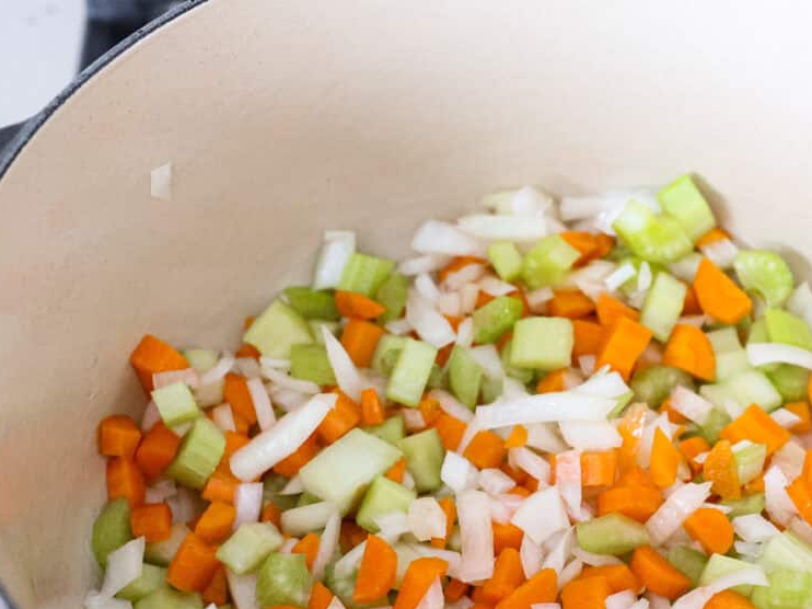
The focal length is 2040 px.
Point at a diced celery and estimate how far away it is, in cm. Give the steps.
Location: (348, 467)
Opposite edges: (309, 491), (389, 444)
Size in the image = √((389 − 309)² + (491 − 444)²) = 93 px
Real size ≈ 1.9 cm
Depth = focal length × real size ÷ size in the image = 2040 × 1.9 ÷ 93 = 41.7 cm
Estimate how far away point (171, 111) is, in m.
0.40
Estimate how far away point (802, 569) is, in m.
0.40
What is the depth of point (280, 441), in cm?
41.8
